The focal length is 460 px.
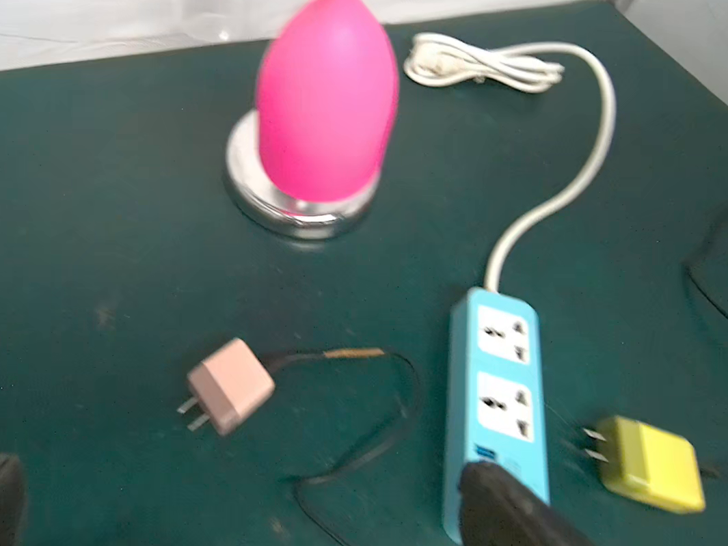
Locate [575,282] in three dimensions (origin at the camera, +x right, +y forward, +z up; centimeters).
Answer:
(16.9, 45.2, -0.5)

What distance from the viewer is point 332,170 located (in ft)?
0.849

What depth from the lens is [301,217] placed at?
0.390 meters

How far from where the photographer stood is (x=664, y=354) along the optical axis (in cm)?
44.0

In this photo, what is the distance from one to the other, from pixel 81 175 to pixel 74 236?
0.065 meters

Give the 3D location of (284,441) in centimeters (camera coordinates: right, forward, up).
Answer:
(-5.6, 31.8, -10.6)

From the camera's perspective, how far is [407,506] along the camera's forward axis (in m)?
0.324

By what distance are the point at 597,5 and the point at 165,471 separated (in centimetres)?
75.6

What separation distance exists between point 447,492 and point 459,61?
15.56 inches

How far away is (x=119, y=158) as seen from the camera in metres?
0.385

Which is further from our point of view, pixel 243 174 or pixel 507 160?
pixel 507 160

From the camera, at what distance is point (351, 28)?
0.213 m

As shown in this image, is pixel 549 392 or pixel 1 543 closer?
pixel 1 543

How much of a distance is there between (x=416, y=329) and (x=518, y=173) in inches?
8.15

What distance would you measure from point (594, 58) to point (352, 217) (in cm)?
38.8

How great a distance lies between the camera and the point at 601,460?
1.232 ft

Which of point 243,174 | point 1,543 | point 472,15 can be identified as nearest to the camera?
point 1,543

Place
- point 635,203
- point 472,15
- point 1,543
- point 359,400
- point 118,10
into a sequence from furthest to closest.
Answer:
point 472,15 → point 635,203 → point 118,10 → point 359,400 → point 1,543

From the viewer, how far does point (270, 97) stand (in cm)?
23.4

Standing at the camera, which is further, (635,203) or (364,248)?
(635,203)

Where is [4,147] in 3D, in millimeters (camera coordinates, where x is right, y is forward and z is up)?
(-335, 356, 109)

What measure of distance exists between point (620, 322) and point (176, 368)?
14.05 inches

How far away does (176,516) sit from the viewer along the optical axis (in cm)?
27.7
